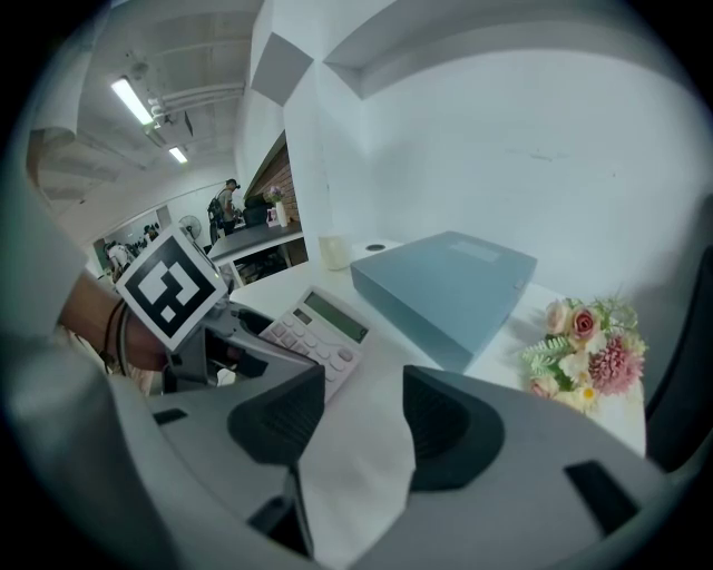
Input: Along the camera's viewing axis, how much farther is the surface at (358, 332) than the surface at (227, 394)?
Output: 145 millimeters
Input: Based on this photo, what's the distance between the surface at (257, 383) and the surface at (476, 249)?
Output: 401 millimeters
Input: whether the surface at (241, 405) is farther from the viewer than the surface at (476, 249)
Output: No
